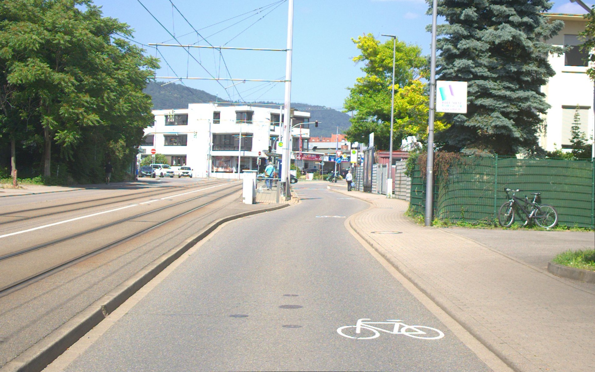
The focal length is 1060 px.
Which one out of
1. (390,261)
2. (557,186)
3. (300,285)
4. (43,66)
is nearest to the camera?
(300,285)

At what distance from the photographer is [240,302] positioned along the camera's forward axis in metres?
12.3

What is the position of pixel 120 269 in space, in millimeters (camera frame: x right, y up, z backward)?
(-2380, -1183, -14414)

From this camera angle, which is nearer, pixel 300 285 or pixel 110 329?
pixel 110 329

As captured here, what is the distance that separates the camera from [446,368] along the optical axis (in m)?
8.30

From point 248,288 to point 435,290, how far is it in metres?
2.36

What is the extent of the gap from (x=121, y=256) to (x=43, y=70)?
1839 inches

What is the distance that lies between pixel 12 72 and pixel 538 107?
40.8 m

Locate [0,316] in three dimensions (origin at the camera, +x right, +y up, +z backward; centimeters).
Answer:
(-269, -121, -969)

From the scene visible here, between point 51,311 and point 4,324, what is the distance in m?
1.06

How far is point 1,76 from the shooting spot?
66.3 m

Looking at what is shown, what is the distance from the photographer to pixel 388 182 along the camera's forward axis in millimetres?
72326

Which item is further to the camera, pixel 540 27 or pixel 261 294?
pixel 540 27

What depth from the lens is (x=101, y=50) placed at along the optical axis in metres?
62.6

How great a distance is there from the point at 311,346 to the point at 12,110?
65118mm

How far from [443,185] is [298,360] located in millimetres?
19657

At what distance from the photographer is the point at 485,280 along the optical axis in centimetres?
1447

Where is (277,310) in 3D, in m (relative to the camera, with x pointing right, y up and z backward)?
(-0.20, -1.40, -11.67)

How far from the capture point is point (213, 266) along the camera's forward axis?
1669 centimetres

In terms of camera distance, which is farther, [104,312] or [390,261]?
[390,261]

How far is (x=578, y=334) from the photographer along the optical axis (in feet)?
32.0

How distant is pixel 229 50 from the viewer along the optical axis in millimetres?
52835

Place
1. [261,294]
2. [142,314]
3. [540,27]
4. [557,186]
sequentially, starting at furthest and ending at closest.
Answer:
[540,27] > [557,186] > [261,294] > [142,314]
